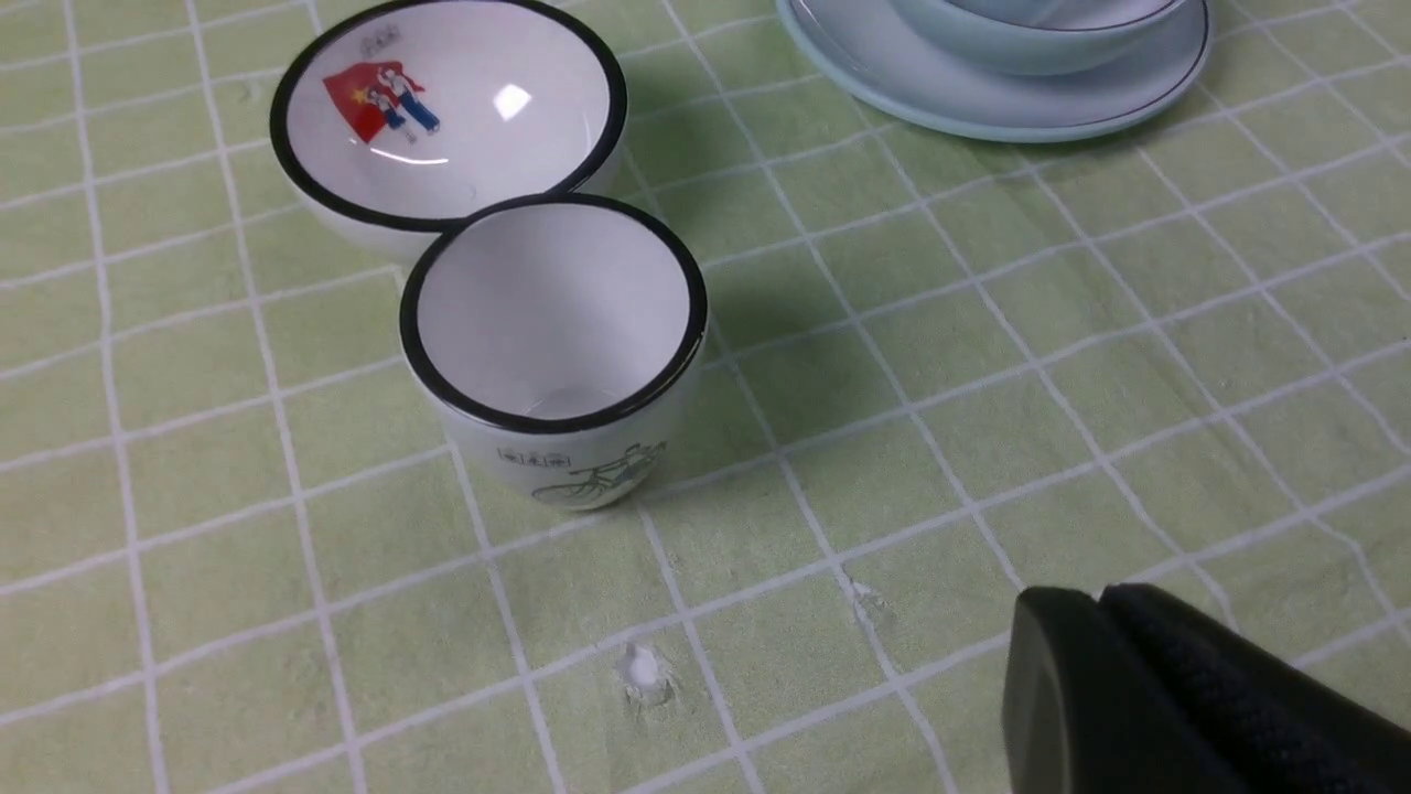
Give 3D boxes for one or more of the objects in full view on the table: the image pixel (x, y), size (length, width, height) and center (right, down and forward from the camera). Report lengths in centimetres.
- white bowl: [558, 341], [7.3, 7.2, 7.7], [-3.9, -0.2, 28.1] cm

